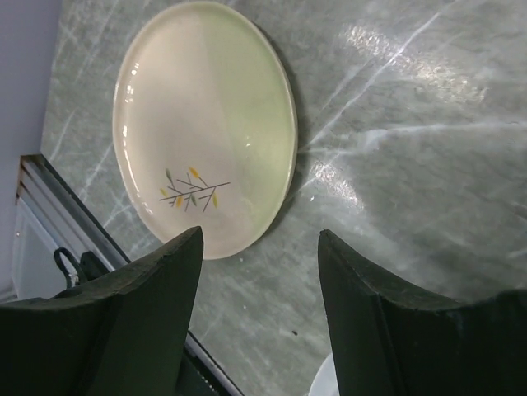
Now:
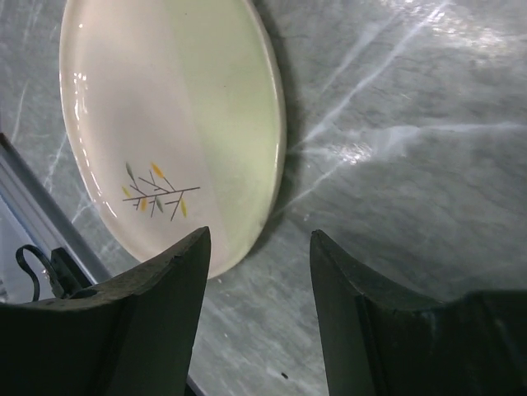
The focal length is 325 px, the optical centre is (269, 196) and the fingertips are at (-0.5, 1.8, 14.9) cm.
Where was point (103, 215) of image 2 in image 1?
[141, 214]
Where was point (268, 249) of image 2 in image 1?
[281, 227]
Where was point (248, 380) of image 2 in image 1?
[263, 345]
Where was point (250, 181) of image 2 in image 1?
[270, 175]
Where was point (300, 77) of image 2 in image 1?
[307, 100]
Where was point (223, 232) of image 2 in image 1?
[246, 216]
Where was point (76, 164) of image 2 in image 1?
[118, 173]
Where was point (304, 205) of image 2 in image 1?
[310, 189]
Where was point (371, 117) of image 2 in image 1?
[355, 125]
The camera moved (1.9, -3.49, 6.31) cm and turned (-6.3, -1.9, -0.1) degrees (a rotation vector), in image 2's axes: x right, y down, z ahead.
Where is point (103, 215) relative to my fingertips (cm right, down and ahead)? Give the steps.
In image 1: (141, 214)
Lens distortion: small
With the camera's turn undone = (141, 214) rotated by (6.3, 1.9, 0.1) degrees = (153, 178)
Shift in x = 153 - 103 = 50 px
Pixels from centre = 153 - 269 = -116 px
Depth = (focal length * move right - pixels from centre * move ahead) / shift = (325 * 1.9 - (-116) * 6.31) / 50 = (617.5 - (-731.96)) / 50 = 1349.46 / 50 = 27.0 cm
Right of the camera: about -14.0 cm
Down from the camera: about 1.6 cm
From the fingertips = (right, down, depth) - fingertips = (-14.0, 1.6, 27.0) - (-0.5, 1.8, 14.9) = (-13.5, -0.2, 12.1) cm
Between the fingers? no
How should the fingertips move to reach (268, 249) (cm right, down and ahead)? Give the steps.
In image 1: (281, 227)
Lens distortion: small
With the camera's turn undone = (281, 227) rotated by (6.3, 1.9, 0.1) degrees = (292, 191)
Shift in y = 191 - 249 = -58 px
Pixels from centre = 191 - 196 = -5 px
Depth = (focal length * move down - pixels from centre * move ahead) / shift = (325 * (-3.49) - (-5) * 6.31) / (-58) = (-1134.25 - (-31.55)) / (-58) = -1102.7 / (-58) = 19.0 cm
Right of the camera = (x - centre x) * depth / focal length = (268 - 269) * 19.0 / 325 = -0.1 cm
Down from the camera = (y - centre y) * depth / focal length = (249 - 196) * 19.0 / 325 = 3.1 cm
From the fingertips = (right, down, depth) - fingertips = (-0.1, 3.1, 19.0) - (-0.5, 1.8, 14.9) = (0.4, 1.3, 4.1) cm
Between the fingers? no
